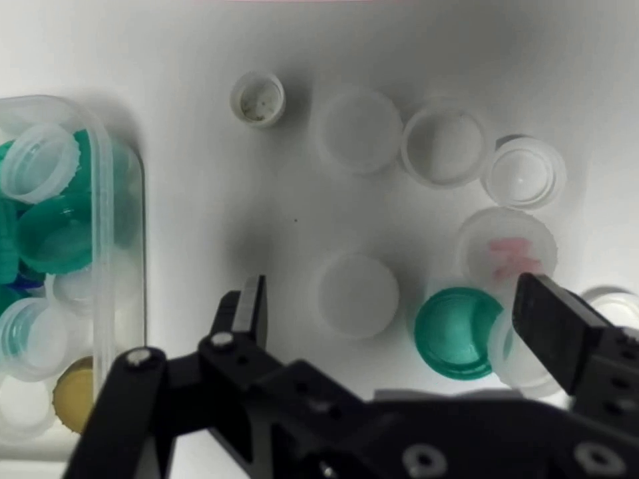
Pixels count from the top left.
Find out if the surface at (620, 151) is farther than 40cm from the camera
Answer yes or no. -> No.
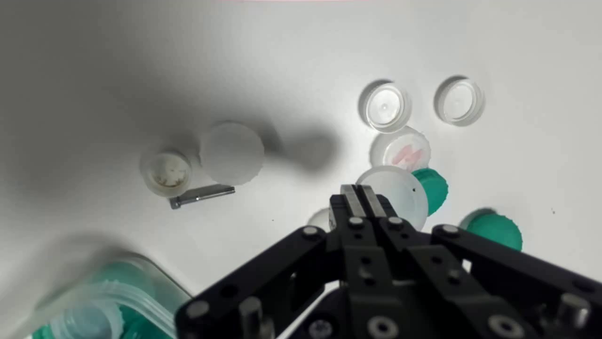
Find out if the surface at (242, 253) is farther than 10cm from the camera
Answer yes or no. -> Yes.
